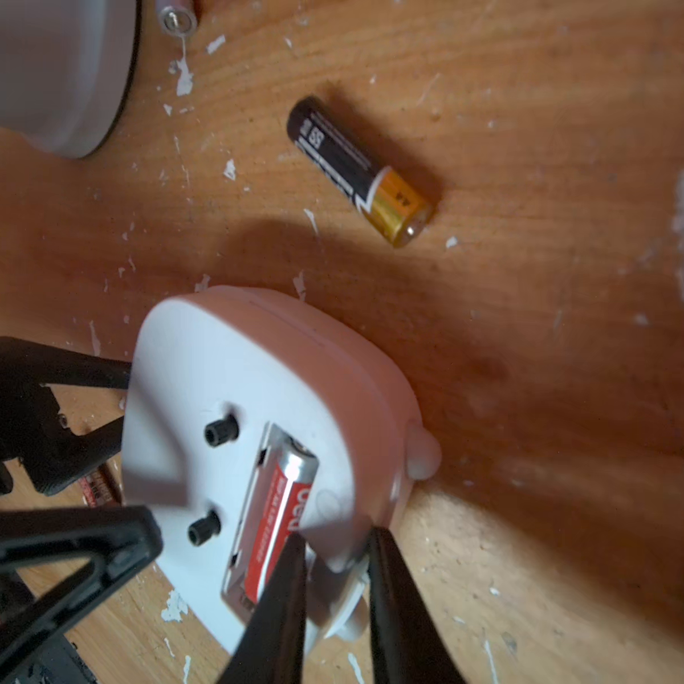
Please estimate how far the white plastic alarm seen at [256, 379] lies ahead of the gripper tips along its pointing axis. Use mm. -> 20 mm.
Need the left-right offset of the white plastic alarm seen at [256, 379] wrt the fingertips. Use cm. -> 2.3 cm to the left.
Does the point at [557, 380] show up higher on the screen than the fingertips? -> Yes.
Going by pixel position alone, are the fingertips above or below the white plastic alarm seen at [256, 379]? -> Below.
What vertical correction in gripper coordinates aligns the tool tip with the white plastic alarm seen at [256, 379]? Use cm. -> 3.4 cm up.
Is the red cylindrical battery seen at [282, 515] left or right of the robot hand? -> Left.
